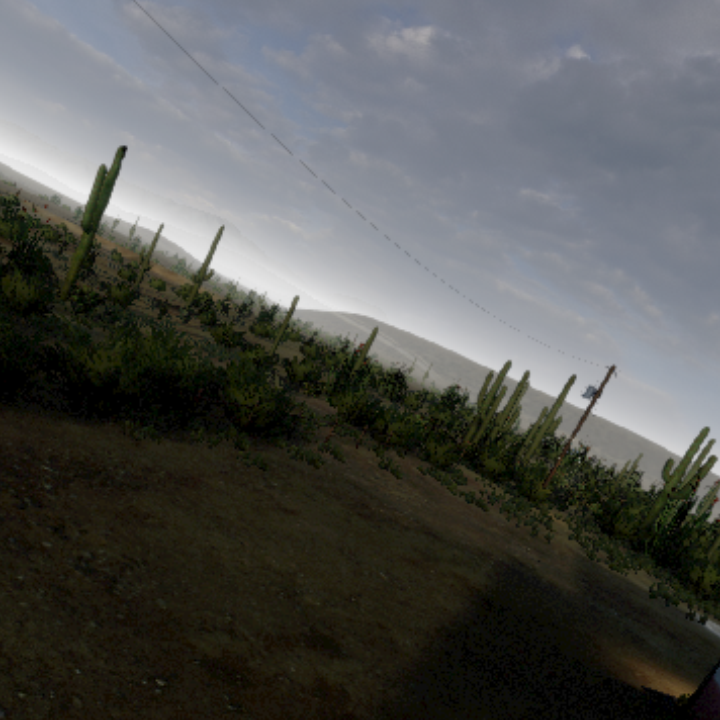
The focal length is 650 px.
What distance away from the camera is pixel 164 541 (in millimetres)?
8385

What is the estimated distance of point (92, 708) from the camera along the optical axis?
4712mm

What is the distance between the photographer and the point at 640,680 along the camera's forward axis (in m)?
12.8

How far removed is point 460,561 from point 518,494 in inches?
816

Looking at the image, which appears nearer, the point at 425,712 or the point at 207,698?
the point at 207,698

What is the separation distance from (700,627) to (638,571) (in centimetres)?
703

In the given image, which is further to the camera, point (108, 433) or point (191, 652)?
point (108, 433)

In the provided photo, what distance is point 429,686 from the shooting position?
8.04m

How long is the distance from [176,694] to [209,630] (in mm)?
1311

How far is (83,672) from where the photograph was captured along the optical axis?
16.6 ft

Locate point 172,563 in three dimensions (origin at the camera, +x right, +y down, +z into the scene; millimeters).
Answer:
(-2433, 2655, 7873)

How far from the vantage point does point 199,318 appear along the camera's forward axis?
5605 centimetres

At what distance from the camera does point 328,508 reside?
14197mm

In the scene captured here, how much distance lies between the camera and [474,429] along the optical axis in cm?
4960

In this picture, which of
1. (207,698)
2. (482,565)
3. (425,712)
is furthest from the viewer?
(482,565)

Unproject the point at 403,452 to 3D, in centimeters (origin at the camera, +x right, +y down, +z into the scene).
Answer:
(180, 442, 3013)

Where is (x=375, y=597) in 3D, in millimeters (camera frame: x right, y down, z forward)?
(196, 3857, 10181)

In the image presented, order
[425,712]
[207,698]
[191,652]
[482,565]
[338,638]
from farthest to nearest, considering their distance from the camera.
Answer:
[482,565]
[338,638]
[425,712]
[191,652]
[207,698]

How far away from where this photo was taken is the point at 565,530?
105 ft

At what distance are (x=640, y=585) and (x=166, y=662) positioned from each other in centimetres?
2569

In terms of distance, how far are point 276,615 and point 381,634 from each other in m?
1.86

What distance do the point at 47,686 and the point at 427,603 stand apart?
7.44 meters

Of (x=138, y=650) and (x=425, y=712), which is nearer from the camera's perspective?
(x=138, y=650)
